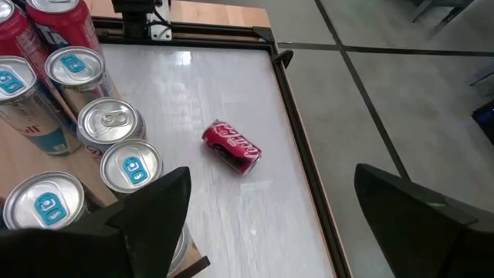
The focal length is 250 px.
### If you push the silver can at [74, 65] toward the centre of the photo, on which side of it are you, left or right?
left

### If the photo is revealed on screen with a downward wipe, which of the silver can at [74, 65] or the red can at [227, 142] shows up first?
the silver can

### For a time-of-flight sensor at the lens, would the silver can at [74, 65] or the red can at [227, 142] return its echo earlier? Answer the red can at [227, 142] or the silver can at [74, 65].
the silver can

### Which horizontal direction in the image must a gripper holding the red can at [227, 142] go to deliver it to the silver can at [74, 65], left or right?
left

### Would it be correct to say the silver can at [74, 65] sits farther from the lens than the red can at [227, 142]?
no

